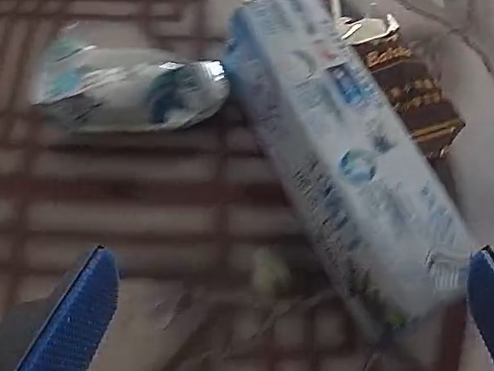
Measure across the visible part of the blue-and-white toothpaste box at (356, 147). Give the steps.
True size ~ 5.6 cm
Endpoints: (285, 191), (400, 120)
Apparent size = sqrt((400 - 285)**2 + (191 - 120)**2) = 135 px
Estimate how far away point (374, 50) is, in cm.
24.7
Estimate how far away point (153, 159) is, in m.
0.230
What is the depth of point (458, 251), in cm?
17.8
